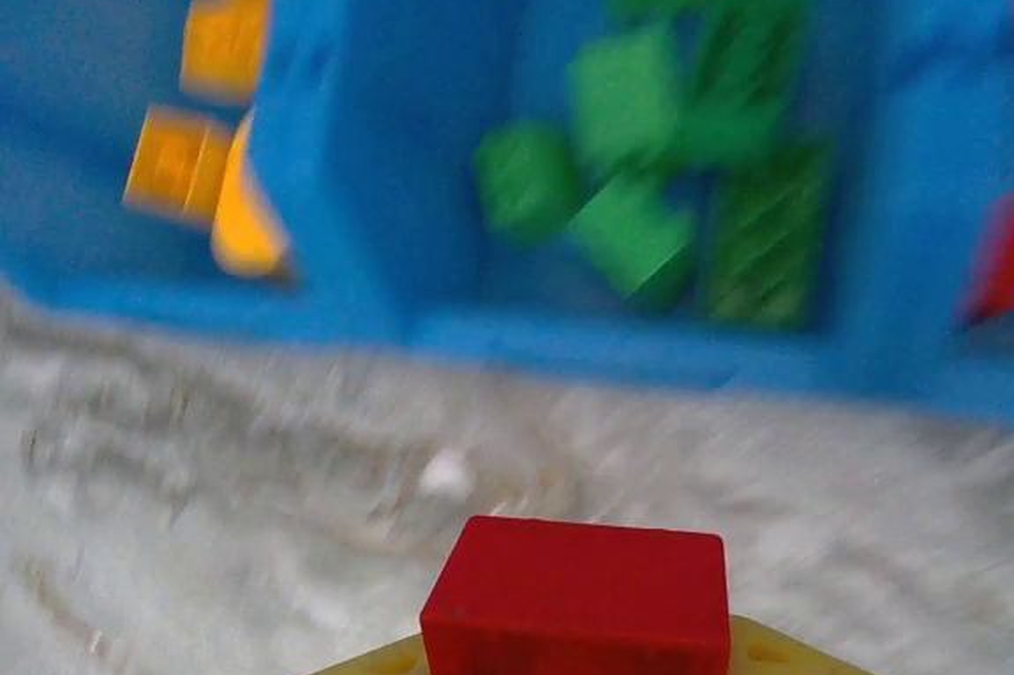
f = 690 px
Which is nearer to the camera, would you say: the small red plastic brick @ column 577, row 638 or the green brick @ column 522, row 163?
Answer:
small red plastic brick
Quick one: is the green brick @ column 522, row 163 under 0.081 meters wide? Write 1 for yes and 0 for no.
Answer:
1
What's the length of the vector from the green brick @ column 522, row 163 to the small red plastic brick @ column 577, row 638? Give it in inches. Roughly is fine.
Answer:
8
